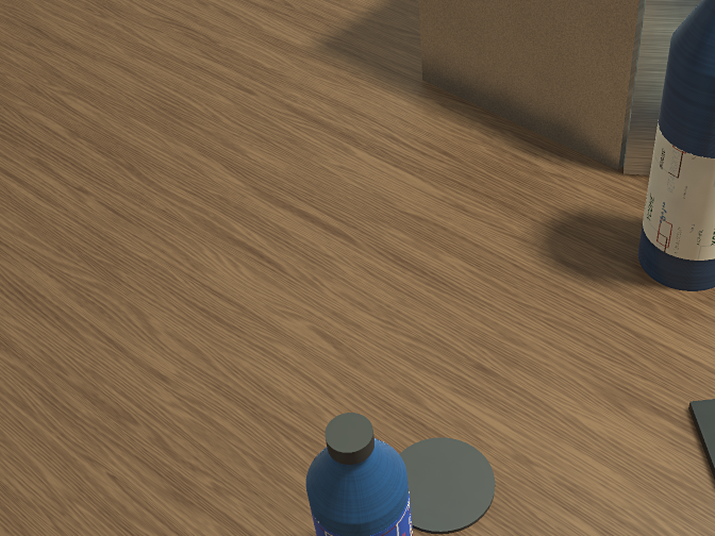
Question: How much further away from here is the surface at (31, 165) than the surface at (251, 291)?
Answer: 167 mm.

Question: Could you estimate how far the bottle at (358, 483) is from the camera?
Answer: 626 mm.

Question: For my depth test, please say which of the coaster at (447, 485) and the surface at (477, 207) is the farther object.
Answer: The surface at (477, 207).

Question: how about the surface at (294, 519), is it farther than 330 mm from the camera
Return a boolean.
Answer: True

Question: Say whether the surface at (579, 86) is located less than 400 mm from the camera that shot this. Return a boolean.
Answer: False

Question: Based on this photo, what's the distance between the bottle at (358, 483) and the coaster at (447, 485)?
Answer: 171 mm.

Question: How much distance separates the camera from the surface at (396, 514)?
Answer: 647 mm.

